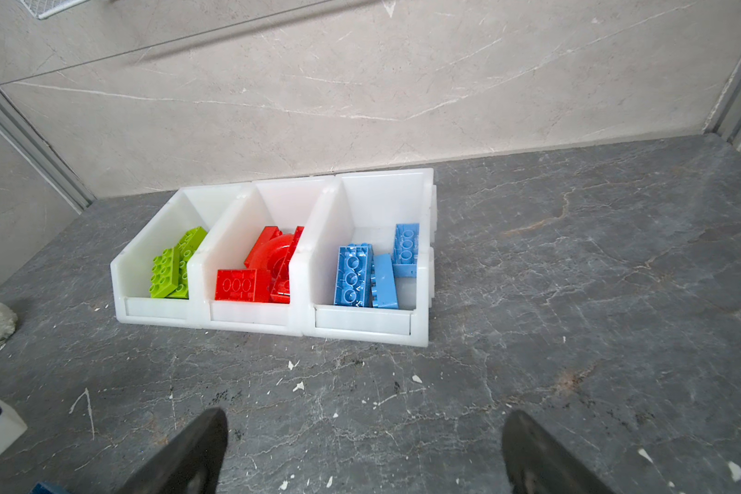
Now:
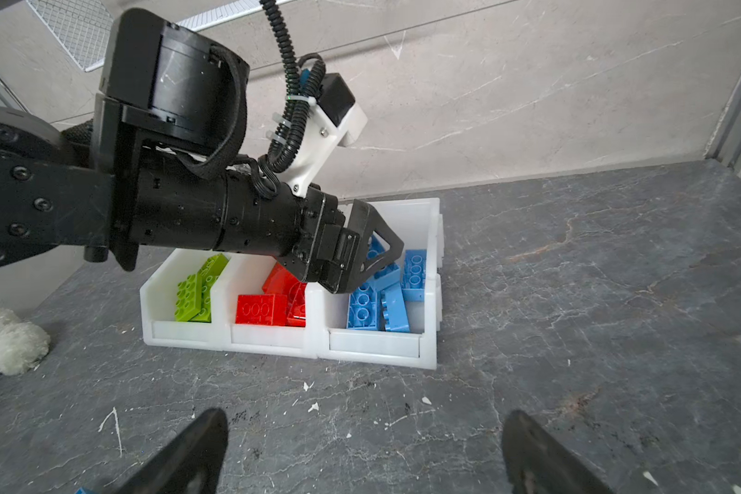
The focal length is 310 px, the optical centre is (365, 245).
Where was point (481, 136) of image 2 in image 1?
[477, 105]
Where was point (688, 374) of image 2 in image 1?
[685, 350]
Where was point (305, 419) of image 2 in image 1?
[289, 399]
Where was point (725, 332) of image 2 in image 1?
[723, 308]
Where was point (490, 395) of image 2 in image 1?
[483, 373]
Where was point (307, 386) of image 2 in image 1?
[292, 365]
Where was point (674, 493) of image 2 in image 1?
[669, 470]
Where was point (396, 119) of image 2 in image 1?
[388, 86]
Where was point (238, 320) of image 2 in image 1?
[218, 296]
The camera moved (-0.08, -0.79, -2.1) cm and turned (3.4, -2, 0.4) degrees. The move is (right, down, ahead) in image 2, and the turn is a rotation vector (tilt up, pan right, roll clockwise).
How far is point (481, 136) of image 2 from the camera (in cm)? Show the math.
Same point in image 1: (477, 105)
Lens distortion: small, but non-square pixels can throw off triangulation
Depth ~ 50.1 cm
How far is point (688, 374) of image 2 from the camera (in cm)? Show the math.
Same point in image 1: (685, 350)
Lens distortion: small, but non-square pixels can throw off triangulation
Depth ~ 25.7 cm
